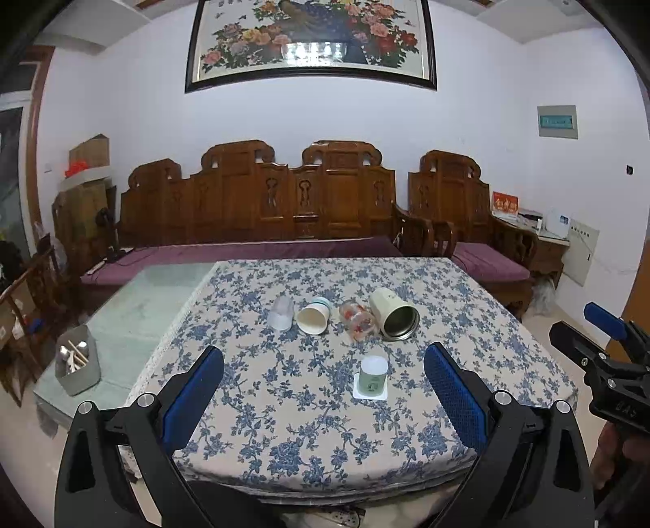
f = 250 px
> Would you say the white coaster at pixel (364, 397) is behind the carved wooden sofa at pixel (293, 207), depth-wise, from the camera's view?
No.
> camera to the blue floral cloth at pixel (284, 390) distance pls
Report lengths in mm. Just the number.
420
> If you stretched a string from the white paper cup at pixel (311, 320) straight to the blue floral cloth at pixel (284, 390), how long would it be (mm)? Just the number.
187
> how far away is the frosted cup at pixel (283, 311) from the camera in this shot
Report lengths in mm. Just the number.
578
> How far is the white paper cup at pixel (311, 320) from where the picture was taken (mm)? Just the number.
567
> the camera and the cream metal-lined cup at pixel (394, 314) less than 700 mm apart?
Yes.
> Depth estimate for the point at (267, 261), please. Report lengths in mm. Just the number.
963
